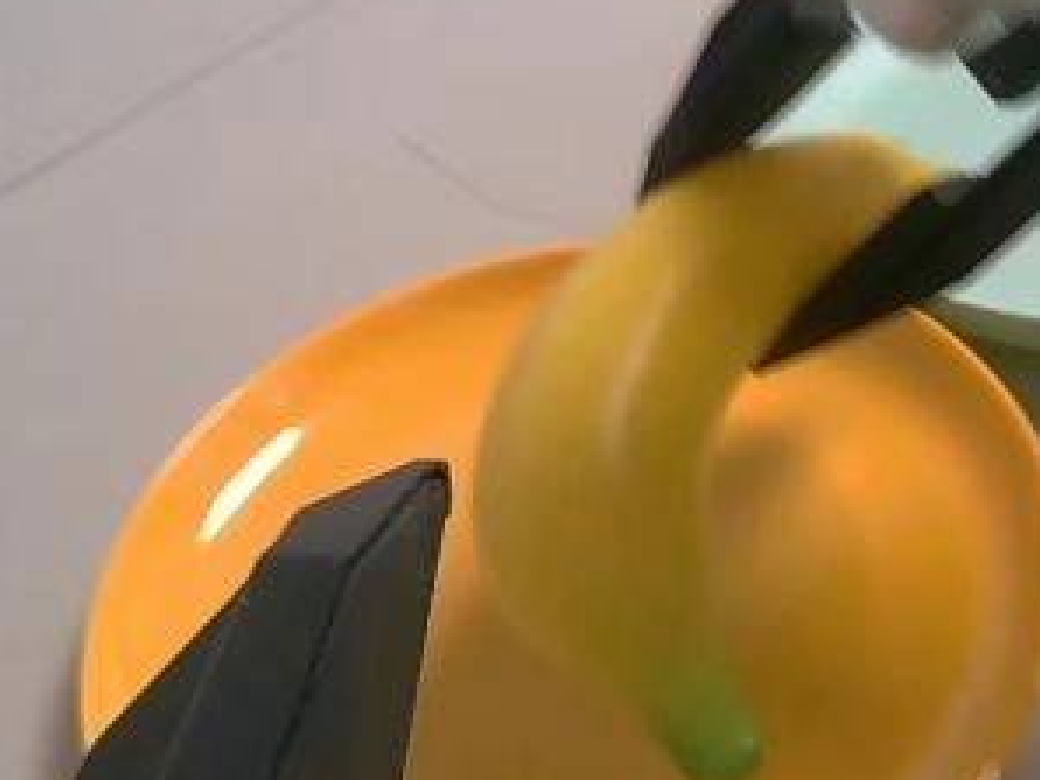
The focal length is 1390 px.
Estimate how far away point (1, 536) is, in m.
0.332
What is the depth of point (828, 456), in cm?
30.6
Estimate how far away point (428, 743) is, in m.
0.272
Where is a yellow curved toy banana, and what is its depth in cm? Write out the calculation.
Location: (628, 369)
Edge pixels: (598, 674), (754, 151)
Size in the image = √((754 - 598)² + (674 - 151)²) = 546 px
Real size ≈ 9.8 cm
Depth = focal length · real size / size in the image = 1390 · 9.8 / 546 = 24.9 cm
